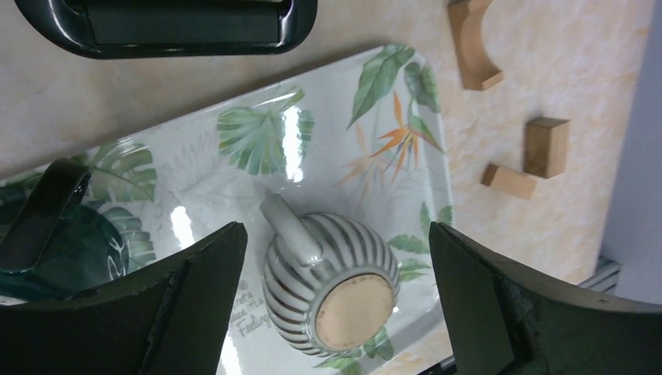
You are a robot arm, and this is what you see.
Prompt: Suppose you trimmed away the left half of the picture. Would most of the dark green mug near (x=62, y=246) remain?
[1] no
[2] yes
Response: 1

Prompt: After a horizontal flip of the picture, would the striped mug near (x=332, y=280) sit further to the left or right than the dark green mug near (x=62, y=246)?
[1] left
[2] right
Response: 1

